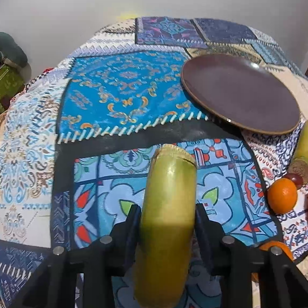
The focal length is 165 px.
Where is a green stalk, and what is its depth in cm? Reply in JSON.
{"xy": [167, 216], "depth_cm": 9.3}
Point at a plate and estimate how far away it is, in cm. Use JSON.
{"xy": [241, 93], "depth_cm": 21.5}
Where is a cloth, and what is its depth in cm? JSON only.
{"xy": [119, 82], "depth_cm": 21.4}
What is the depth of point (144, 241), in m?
0.092
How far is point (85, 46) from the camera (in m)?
0.283
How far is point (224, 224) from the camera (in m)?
0.132
